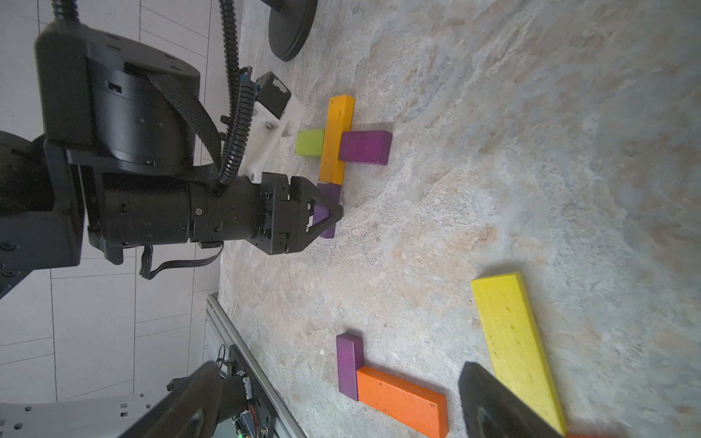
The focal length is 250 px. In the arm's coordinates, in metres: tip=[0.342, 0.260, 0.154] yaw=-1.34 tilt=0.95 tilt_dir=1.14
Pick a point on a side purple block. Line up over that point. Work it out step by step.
Side purple block: pixel (349, 342)
Spot straight below the gripper: (477, 310)
Gap right in the image ≈ -0.128 m
Gap up in the image ≈ -0.053 m
Image right, in the arm's axes = (cos(yaw), sin(yaw)) = (cos(-1.34), sin(-1.34)) = (0.229, -0.973)
Image up, in the arm's axes = (-sin(yaw), cos(yaw)) = (0.973, 0.229)
Move = gap right × image right + gap up × image up = -0.128 × (0.229, -0.973) + (-0.053) × (0.973, 0.229) = (-0.081, 0.112) m
New position = tip + move = (0.342, 0.260) + (-0.081, 0.112) = (0.261, 0.372) m
Distance to move = √((-0.081)² + 0.112²) = 0.138 m
Already lined up (within 0.02 m)? 0.138 ≥ 0.02, so no
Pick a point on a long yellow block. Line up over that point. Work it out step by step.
Long yellow block: pixel (519, 362)
Spot straight below the gripper: (477, 310)
Gap right in the image ≈ 0.029 m
Gap up in the image ≈ -0.023 m
Image right, in the arm's axes = (cos(yaw), sin(yaw)) = (cos(-1.34), sin(-1.34)) = (0.229, -0.973)
Image up, in the arm's axes = (-sin(yaw), cos(yaw)) = (0.973, 0.229)
Move = gap right × image right + gap up × image up = 0.029 × (0.229, -0.973) + (-0.023) × (0.973, 0.229) = (-0.016, -0.033) m
New position = tip + move = (0.342, 0.260) + (-0.016, -0.033) = (0.326, 0.227) m
Distance to move = √((-0.016)² + (-0.033)²) = 0.037 m
Already lined up (within 0.02 m)? 0.037 ≥ 0.02, so no
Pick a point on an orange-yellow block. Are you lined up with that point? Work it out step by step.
Orange-yellow block: pixel (417, 406)
Spot straight below the gripper: (477, 310)
Gap right in the image ≈ -0.045 m
Gap up in the image ≈ -0.082 m
Image right, in the arm's axes = (cos(yaw), sin(yaw)) = (cos(-1.34), sin(-1.34)) = (0.229, -0.973)
Image up, in the arm's axes = (-sin(yaw), cos(yaw)) = (0.973, 0.229)
Move = gap right × image right + gap up × image up = -0.045 × (0.229, -0.973) + (-0.082) × (0.973, 0.229) = (-0.090, 0.025) m
New position = tip + move = (0.342, 0.260) + (-0.090, 0.025) = (0.252, 0.285) m
Distance to move = √((-0.090)² + 0.025²) = 0.093 m
Lined up (within 0.02 m)? 0.093 ≥ 0.02, so no
